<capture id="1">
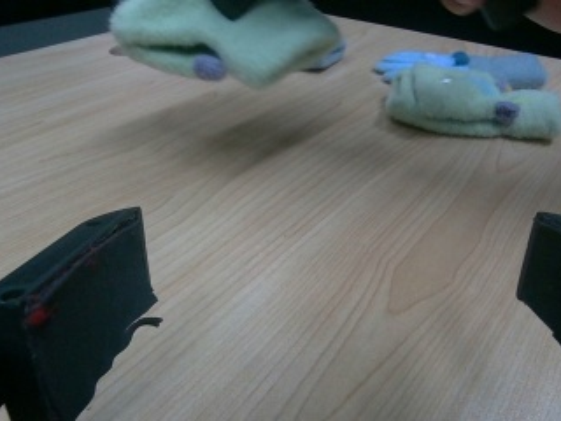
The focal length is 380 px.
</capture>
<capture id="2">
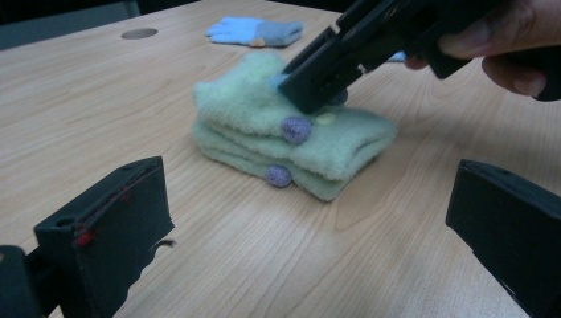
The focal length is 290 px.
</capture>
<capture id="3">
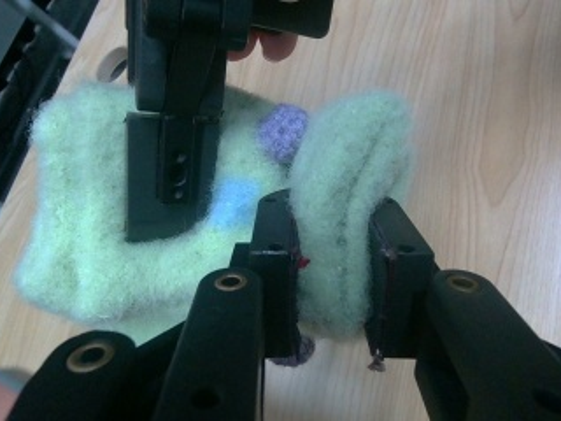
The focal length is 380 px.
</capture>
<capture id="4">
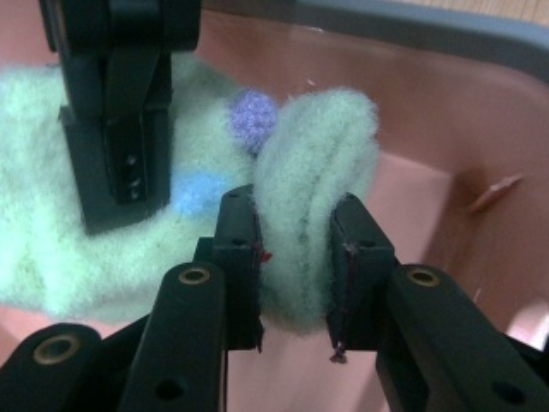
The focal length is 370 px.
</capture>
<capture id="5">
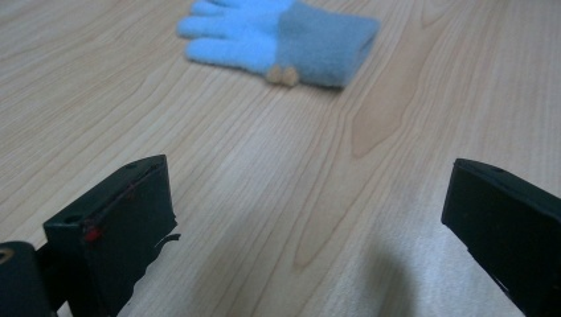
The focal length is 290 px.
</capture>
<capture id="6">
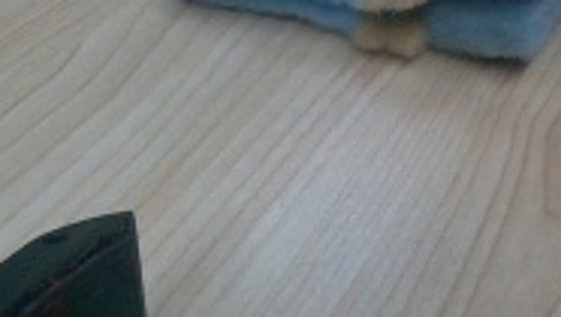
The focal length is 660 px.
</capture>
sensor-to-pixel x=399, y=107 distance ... 16 cm.
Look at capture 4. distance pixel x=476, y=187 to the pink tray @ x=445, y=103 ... 5 cm.
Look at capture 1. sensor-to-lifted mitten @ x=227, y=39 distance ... 19 cm.
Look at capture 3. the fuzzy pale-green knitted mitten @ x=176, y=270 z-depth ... 12 cm.
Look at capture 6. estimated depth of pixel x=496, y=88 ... 16 cm.
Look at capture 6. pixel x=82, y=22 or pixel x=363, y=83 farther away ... Pixel x=82, y=22.
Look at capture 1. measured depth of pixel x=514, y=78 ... 30 cm.
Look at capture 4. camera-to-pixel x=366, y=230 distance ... 8 cm.
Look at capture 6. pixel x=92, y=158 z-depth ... 16 cm.
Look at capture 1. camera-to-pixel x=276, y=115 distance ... 29 cm.
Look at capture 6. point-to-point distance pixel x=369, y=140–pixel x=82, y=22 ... 9 cm.
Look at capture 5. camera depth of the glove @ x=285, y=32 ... 17 cm.
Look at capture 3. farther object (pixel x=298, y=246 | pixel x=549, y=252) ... Pixel x=549, y=252.
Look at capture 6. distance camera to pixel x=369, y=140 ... 15 cm.
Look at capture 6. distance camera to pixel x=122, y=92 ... 17 cm.
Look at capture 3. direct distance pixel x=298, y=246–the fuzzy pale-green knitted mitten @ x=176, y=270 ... 5 cm.
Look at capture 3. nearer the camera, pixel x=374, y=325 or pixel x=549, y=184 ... Pixel x=374, y=325.
